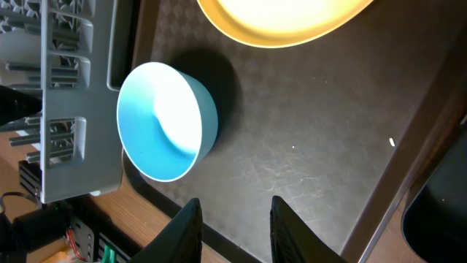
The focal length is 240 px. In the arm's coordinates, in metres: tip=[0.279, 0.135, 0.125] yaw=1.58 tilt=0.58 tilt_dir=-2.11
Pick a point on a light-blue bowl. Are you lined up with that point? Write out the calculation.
Light-blue bowl: pixel (166, 107)
Where the gripper would land: (306, 152)
Error right in the image ≈ -0.167 m
Error up in the image ≈ 0.037 m
Image right, in the arm's axes = (cos(yaw), sin(yaw)) = (cos(1.58), sin(1.58)) = (-0.009, 1.000)
Image up, in the arm's axes = (-sin(yaw), cos(yaw)) = (-1.000, -0.009)
Move = error right × image right + error up × image up = -0.167 × (-0.009, 1.000) + 0.037 × (-1.000, -0.009) = (-0.035, -0.167) m
Goal = tip + move = (0.279, 0.135) + (-0.035, -0.167) = (0.244, -0.032) m
Distance to move = √((-0.035)² + (-0.167)²) = 0.171 m
Lined up (within 0.02 m)? 0.171 ≥ 0.02, so no
